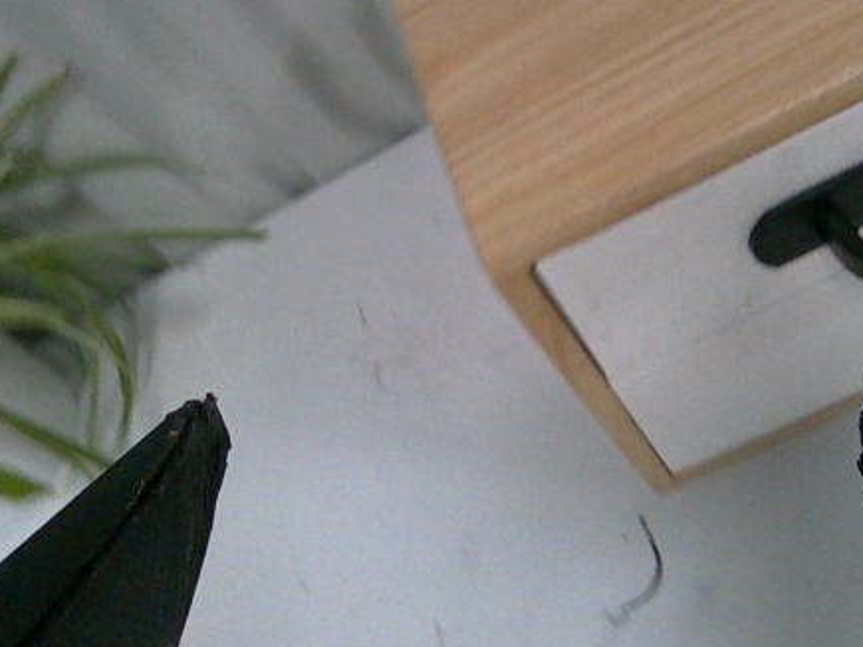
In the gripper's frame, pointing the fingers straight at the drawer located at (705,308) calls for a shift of 7.7 centimetres to the right and 8.7 centimetres down.
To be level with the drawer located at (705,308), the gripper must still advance 13.5 centimetres.
